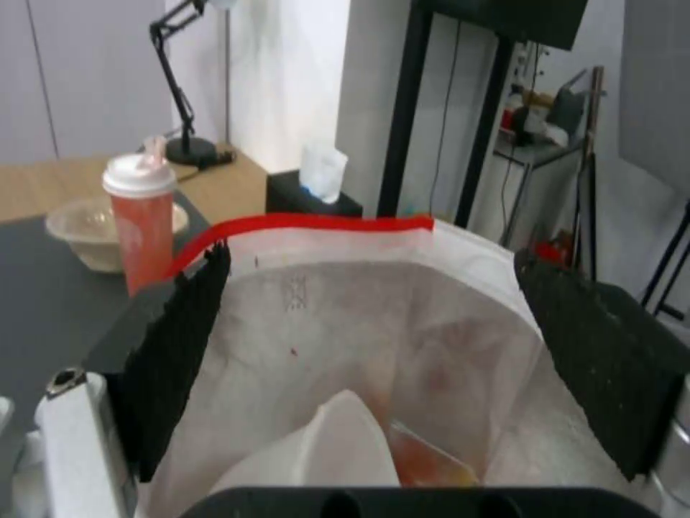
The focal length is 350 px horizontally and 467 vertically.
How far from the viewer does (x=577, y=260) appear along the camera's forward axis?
2252 mm

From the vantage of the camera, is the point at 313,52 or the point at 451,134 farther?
the point at 451,134

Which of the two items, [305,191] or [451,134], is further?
[451,134]

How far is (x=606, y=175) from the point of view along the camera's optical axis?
2288 mm

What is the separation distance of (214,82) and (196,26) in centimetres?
15.9

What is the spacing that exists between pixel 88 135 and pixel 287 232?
4.620ft

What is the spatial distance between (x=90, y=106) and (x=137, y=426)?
4.945 ft

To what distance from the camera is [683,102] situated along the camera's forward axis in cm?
116.5

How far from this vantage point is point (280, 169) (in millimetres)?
1039

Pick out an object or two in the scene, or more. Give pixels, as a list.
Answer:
- white bowl (338, 446)

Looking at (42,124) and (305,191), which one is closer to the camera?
(305,191)

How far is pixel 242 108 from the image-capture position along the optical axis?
1134mm

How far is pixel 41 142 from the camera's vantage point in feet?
3.848

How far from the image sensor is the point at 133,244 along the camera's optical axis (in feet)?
1.577

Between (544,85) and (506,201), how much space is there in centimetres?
106.2

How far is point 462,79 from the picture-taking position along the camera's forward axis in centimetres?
113.8

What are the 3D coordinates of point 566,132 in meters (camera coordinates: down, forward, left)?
(-0.532, 1.935, -1.251)

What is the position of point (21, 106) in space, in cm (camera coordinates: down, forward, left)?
(-36.4, 111.2, 102.9)
